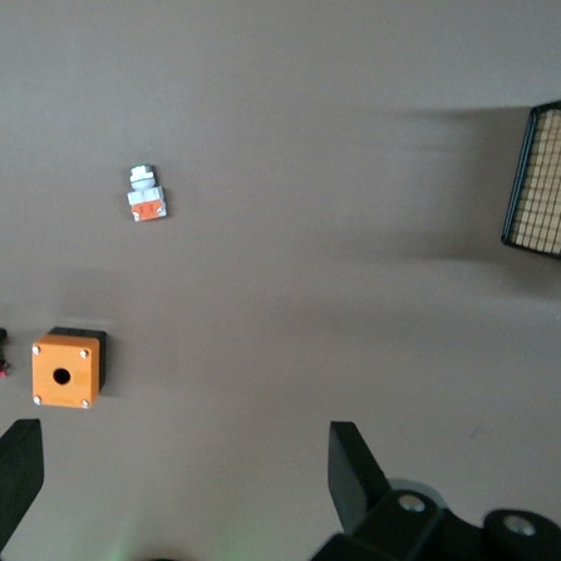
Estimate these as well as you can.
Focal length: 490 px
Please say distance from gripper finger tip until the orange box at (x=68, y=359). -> 44.0 cm.
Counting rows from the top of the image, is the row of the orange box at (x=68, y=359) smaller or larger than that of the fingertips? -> Smaller.
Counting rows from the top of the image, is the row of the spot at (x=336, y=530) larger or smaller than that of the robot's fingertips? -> Larger.
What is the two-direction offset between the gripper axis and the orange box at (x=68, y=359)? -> 16.4 cm to the left and 8.4 cm down.
